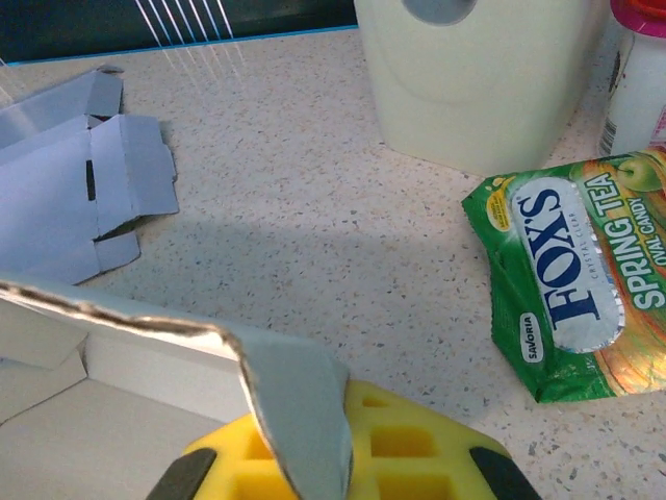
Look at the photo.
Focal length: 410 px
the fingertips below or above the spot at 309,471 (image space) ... above
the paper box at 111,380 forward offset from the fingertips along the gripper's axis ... 10.5 centimeters
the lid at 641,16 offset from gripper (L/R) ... 13.1 centimeters right
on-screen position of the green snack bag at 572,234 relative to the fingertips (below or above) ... above
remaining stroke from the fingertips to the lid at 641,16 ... 13.6 centimeters
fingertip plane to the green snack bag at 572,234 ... 11.2 centimeters
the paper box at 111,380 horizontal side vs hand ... left
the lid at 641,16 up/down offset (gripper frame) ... 8.7 centimeters up
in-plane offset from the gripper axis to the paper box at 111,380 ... 12.8 centimeters left; 9.3 centimeters down
